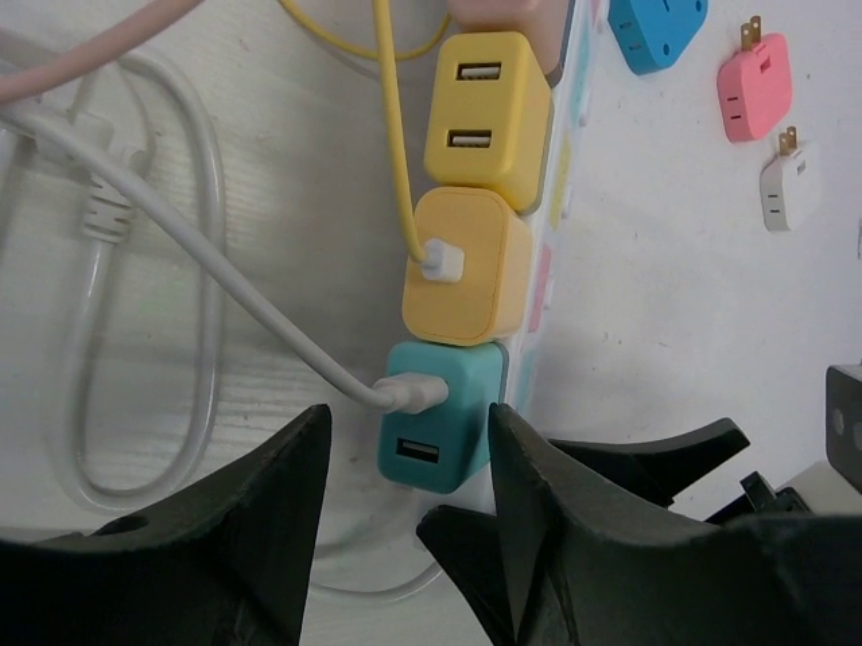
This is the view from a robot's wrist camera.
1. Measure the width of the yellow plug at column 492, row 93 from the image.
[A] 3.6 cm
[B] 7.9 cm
A
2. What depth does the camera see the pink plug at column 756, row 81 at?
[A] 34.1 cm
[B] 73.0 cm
A
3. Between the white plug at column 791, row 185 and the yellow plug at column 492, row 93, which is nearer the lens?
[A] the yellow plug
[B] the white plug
A
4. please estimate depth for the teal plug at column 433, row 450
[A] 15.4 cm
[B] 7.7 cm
A
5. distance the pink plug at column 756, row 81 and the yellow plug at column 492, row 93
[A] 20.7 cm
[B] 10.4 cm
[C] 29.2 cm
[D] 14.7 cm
C
